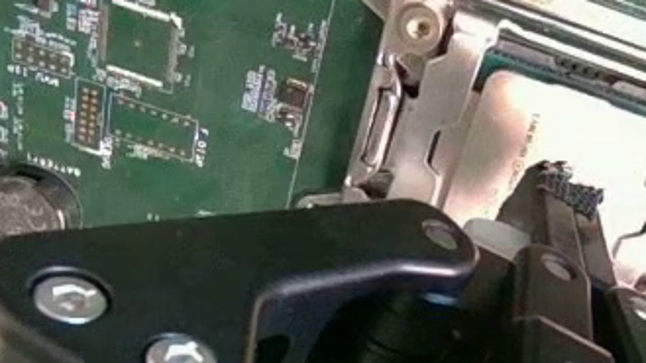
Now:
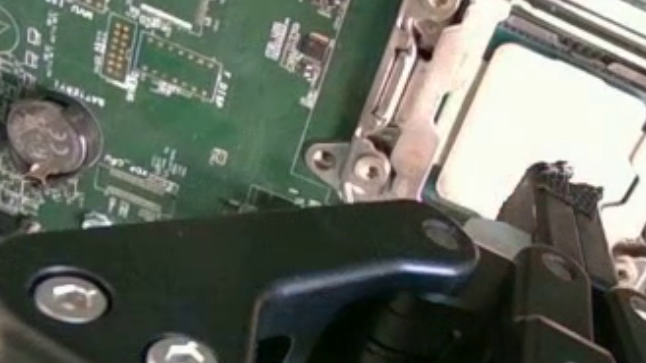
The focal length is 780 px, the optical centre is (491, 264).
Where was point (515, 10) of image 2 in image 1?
[504, 34]
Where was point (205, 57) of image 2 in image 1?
[179, 116]
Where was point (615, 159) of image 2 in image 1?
[630, 186]
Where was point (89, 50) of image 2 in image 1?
[58, 118]
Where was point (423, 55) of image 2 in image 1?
[408, 92]
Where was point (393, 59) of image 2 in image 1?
[377, 100]
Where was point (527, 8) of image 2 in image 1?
[517, 31]
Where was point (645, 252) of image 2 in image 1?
out of view
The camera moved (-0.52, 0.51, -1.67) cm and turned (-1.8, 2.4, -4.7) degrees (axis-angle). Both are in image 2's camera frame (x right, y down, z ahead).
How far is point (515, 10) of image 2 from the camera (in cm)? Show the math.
Match in image 1: (504, 34)
Lens distortion: small
Without the rotation = (504, 34) rotated by (1.8, -2.4, 4.7) degrees = (491, 8)
Disparity in x = 491 - 515 = -24 px
Pixels from centre = 491 - 491 = 0 px
Depth = (focal length * move right - pixels from centre * move ahead) / disparity = (780 * (-0.52) - 0 * (-1.67)) / (-24) = (-405.6 - 0) / (-24) = -405.6 / (-24) = 16.9 cm
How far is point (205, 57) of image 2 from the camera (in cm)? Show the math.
Match in image 1: (179, 116)
Lens distortion: small
Without the rotation = (179, 116) rotated by (1.8, -2.4, 4.7) degrees = (153, 60)
Disparity in x = 153 - 205 = -52 px
Pixels from centre = 153 - 491 = -338 px
Depth = (focal length * move right - pixels from centre * move ahead) / disparity = (780 * (-0.52) - (-338) * (-1.67)) / (-52) = (-405.6 - 564.46) / (-52) = -970.06 / (-52) = 18.7 cm
